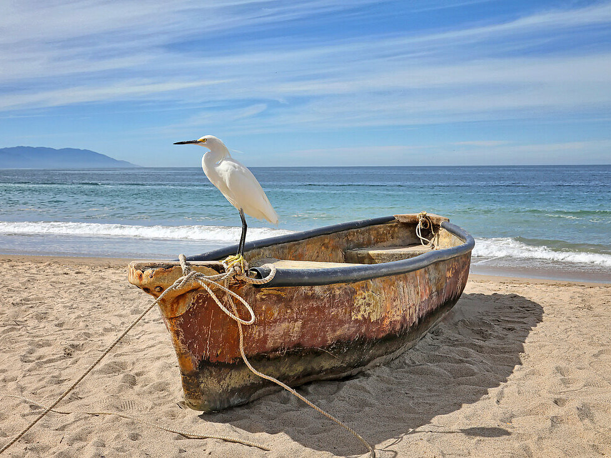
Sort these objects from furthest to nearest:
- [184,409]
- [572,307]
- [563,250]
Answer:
1. [563,250]
2. [572,307]
3. [184,409]

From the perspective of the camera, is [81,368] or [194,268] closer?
[194,268]

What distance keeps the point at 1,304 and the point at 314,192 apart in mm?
27684

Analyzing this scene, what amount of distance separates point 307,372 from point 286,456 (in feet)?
2.57

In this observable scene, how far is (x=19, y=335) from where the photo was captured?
4.37m

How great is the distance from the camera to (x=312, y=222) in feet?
54.6

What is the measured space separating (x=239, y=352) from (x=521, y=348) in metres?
2.79

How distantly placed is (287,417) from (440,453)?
3.05 ft

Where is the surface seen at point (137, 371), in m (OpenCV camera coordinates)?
(-1.33, 1.13, 3.72)

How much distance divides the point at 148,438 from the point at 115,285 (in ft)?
13.7

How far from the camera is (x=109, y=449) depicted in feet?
8.48

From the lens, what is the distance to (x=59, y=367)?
375 cm

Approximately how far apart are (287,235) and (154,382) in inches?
86.4

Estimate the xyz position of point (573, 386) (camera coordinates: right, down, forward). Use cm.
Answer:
(196, 115, 352)

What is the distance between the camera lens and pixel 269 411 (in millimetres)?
3055

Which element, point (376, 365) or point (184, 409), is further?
point (376, 365)

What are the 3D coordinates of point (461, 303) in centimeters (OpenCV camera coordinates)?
(194, 93, 596)

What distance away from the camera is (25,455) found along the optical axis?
2520mm

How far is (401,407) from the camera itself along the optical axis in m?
3.22

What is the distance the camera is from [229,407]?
303cm

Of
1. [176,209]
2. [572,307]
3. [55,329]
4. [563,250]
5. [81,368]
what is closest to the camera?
[81,368]

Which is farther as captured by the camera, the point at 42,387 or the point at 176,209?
the point at 176,209

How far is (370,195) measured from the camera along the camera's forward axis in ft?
99.8
